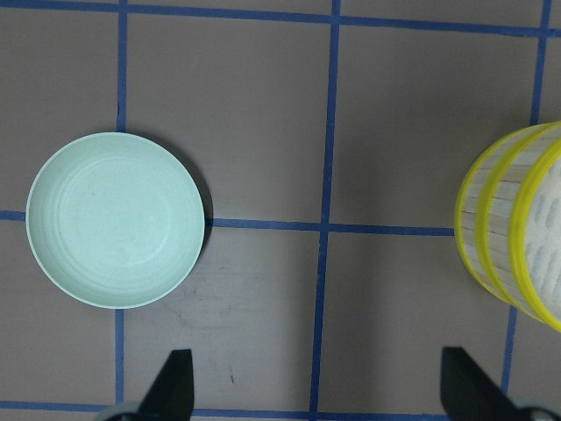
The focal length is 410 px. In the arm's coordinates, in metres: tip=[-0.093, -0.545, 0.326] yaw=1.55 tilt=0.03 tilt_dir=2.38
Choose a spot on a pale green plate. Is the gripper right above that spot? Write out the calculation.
Pale green plate: pixel (116, 218)
Spot straight below the gripper: (288, 235)
Error right in the picture ≈ -0.205 m
Error up in the picture ≈ 0.022 m
Picture right, in the arm's axes = (cos(yaw), sin(yaw)) = (cos(1.55), sin(1.55)) = (0.021, 1.000)
Picture up, in the arm's axes = (-sin(yaw), cos(yaw)) = (-1.000, 0.021)
Move = error right × picture right + error up × picture up = -0.205 × (0.021, 1.000) + 0.022 × (-1.000, 0.021) = (-0.026, -0.205) m
New position = tip + move = (-0.093, -0.545) + (-0.026, -0.205) = (-0.119, -0.750) m
Length of the move = √((-0.026)² + (-0.205)²) = 0.207 m
Lined up (within 0.02 m)? 0.207 ≥ 0.02, so no
